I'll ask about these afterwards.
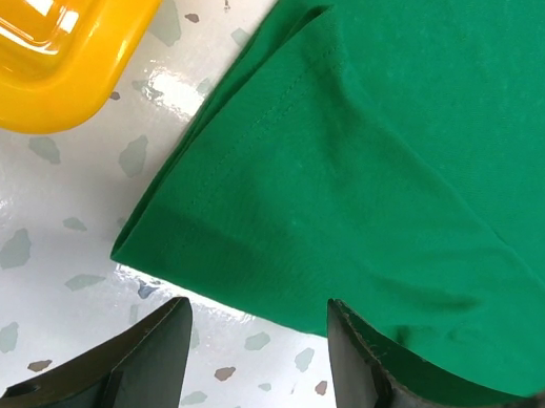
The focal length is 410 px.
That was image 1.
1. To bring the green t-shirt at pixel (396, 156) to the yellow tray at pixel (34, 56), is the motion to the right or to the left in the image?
left
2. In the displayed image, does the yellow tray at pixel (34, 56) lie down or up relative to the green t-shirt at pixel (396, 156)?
up
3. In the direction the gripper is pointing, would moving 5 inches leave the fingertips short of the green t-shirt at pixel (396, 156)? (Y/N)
N
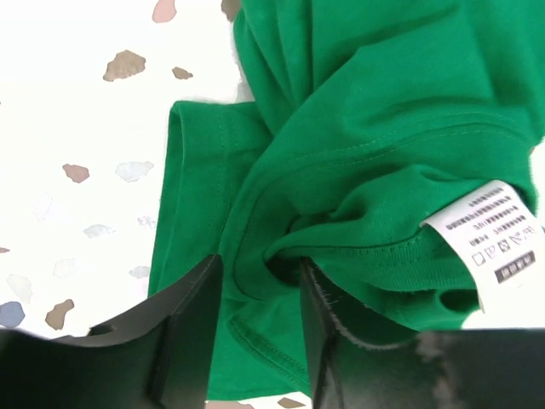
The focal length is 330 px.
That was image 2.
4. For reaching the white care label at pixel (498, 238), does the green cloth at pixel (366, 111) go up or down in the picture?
down
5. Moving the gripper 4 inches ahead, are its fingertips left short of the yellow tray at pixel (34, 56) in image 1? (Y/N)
N
